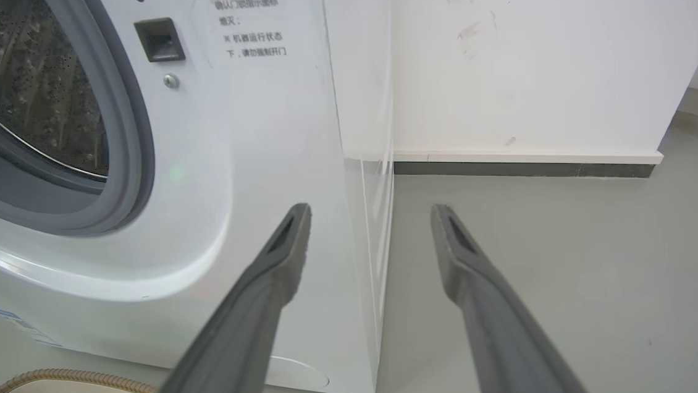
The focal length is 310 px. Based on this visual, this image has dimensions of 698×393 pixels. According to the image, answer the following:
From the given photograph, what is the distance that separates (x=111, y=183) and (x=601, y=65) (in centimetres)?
87.0

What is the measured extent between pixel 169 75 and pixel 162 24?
28mm

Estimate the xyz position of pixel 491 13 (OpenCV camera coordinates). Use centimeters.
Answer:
(29.7, -38.1, 60.9)

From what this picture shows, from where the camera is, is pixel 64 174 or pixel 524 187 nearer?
pixel 64 174

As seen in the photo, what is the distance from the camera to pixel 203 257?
0.280m

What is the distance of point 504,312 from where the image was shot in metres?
0.068

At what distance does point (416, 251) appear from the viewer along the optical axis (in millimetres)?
659

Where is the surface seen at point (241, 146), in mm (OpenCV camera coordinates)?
(-63, -30, 183)

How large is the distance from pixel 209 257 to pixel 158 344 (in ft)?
0.806

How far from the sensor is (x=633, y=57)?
59.1 cm

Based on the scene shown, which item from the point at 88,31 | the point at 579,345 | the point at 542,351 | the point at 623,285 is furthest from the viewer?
the point at 623,285

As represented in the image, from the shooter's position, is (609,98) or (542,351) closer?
(542,351)

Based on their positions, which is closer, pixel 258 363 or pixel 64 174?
pixel 258 363

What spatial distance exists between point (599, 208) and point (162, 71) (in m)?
0.876

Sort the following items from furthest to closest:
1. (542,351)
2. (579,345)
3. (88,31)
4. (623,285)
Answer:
(623,285) > (579,345) > (88,31) > (542,351)

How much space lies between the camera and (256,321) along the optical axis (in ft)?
0.227

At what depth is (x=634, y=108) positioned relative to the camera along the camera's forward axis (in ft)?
2.133

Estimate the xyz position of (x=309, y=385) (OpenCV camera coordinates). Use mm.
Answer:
(-56, 265, 426)

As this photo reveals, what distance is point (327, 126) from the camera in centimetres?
16.6

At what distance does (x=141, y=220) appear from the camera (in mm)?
282

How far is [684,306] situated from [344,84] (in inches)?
28.13

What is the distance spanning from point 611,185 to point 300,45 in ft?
3.031

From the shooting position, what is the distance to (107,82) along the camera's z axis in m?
0.192
